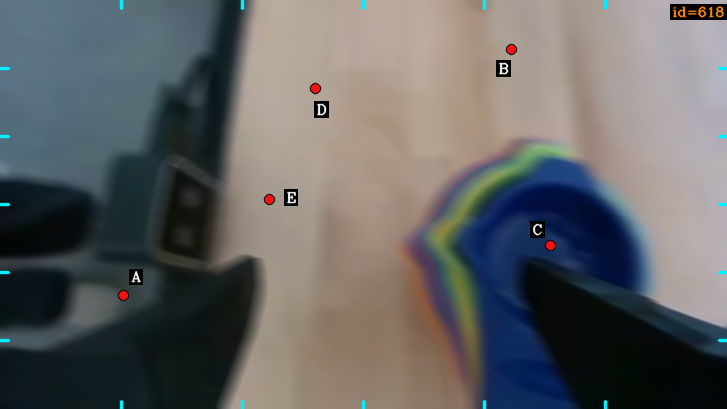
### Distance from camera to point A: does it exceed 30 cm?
no

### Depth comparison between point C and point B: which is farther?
Point B is deeper.

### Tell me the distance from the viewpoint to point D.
Looks like 21.8 cm.

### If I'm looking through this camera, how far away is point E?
Point E sits about 20.1 cm away.

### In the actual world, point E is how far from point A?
Around 8.9 cm.

